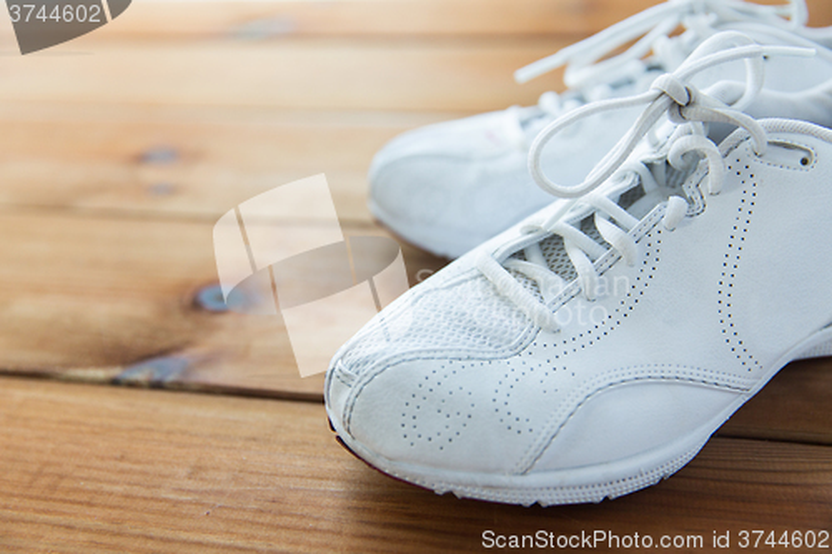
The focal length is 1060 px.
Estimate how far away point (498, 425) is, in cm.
33.8
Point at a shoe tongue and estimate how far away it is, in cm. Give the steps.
Position in the image: (586, 222)
Edge pixels: (518, 280), (694, 163)
Size in the image = √((694 - 518)² + (280 - 163)²) = 211 px
Physical size ≈ 7.5 cm
Depth = focal length · physical size / size in the image = 1060 · 7.5 / 211 = 37.7 cm
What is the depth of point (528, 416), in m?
0.339
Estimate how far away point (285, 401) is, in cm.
40.7
